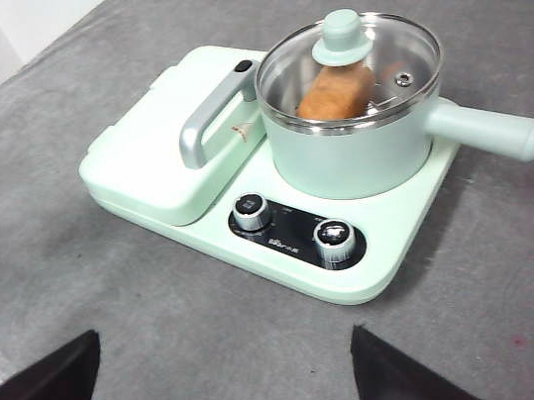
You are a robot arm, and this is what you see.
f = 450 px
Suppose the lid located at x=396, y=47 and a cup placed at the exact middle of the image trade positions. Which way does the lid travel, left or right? left
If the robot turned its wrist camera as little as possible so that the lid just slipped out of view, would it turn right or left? left
